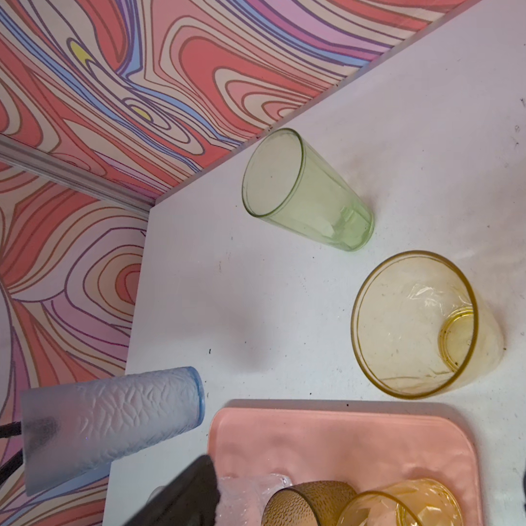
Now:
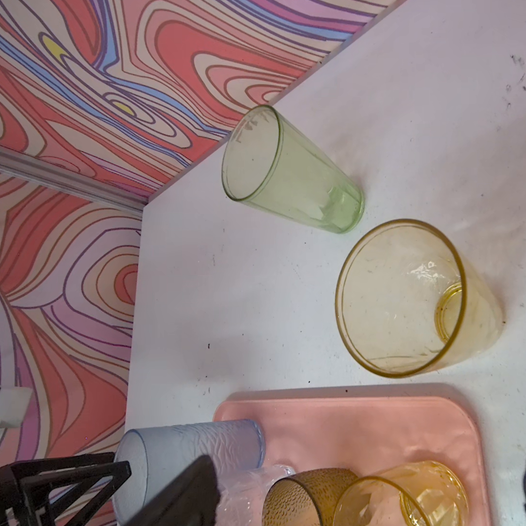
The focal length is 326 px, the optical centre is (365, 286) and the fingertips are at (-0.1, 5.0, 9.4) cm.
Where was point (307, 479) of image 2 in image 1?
[308, 490]
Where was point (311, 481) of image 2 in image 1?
[312, 492]
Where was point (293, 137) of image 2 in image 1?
[313, 160]
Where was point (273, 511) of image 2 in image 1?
[272, 520]
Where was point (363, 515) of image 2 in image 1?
out of view
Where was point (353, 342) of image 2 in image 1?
[367, 362]
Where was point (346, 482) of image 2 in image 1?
[345, 496]
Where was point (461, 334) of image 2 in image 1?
[471, 363]
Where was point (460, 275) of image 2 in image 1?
[472, 307]
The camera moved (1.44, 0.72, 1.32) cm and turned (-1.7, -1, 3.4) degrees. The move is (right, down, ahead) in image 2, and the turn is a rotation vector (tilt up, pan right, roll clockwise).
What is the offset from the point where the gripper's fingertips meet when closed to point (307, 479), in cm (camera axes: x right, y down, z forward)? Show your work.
In image 1: (308, 490)
Lens distortion: small
With the camera's turn undone = (308, 490) rotated by (1.7, 1, -3.4) degrees = (326, 479)
Parallax in x = 326 − 307 = 19 px
Pixels from centre = 326 − 365 = -39 px
Depth = (focal length × move right − pixels from centre × move ahead) / parallax = (326 × 1.44 − (-39) × 1.32) / 19 = (469.44 − (-51.48)) / 19 = 520.92 / 19 = 27.4 cm
Right of the camera ≈ -4.8 cm
Down from the camera ≈ 15.2 cm
Offset = (right, down, depth) − fingertips = (-4.8, 15.2, 27.4) − (-0.1, 5.0, 9.4) = (-4.7, 10.2, 18.0) cm
Is that point where the fingertips would close? no
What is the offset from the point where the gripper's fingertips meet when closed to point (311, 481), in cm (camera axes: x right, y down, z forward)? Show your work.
In image 1: (312, 492)
Lens distortion: small
With the camera's turn undone = (312, 492) rotated by (1.7, 1, -3.4) degrees = (330, 481)
Parallax in x = 330 − 311 = 19 px
Pixels from centre = 330 − 365 = -35 px
Depth = (focal length × move right − pixels from centre × move ahead) / parallax = (326 × 1.44 − (-35) × 1.32) / 19 = (469.44 − (-46.2)) / 19 = 515.64 / 19 = 27.1 cm
Right of the camera ≈ -4.4 cm
Down from the camera ≈ 15.2 cm
Offset = (right, down, depth) − fingertips = (-4.4, 15.2, 27.1) − (-0.1, 5.0, 9.4) = (-4.3, 10.2, 17.7) cm
Is that point where the fingertips would close? no
